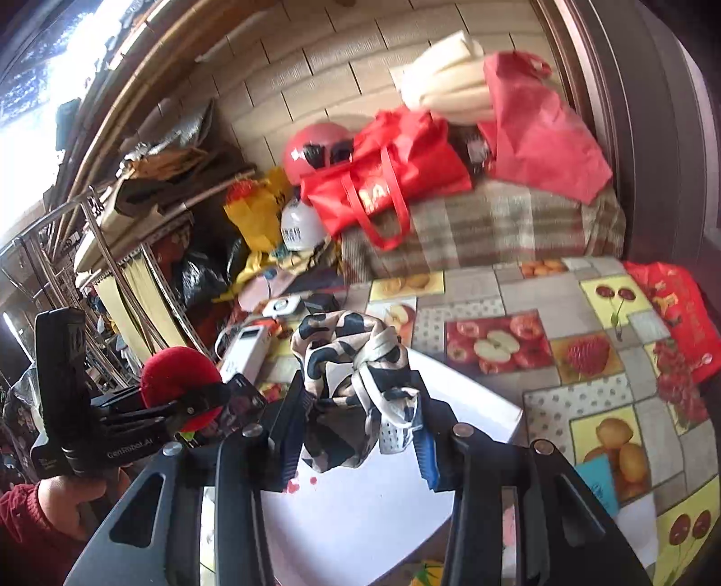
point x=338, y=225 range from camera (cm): 67.4
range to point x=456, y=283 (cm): 52.5
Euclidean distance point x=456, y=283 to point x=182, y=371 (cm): 48.3
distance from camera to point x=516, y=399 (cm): 28.7
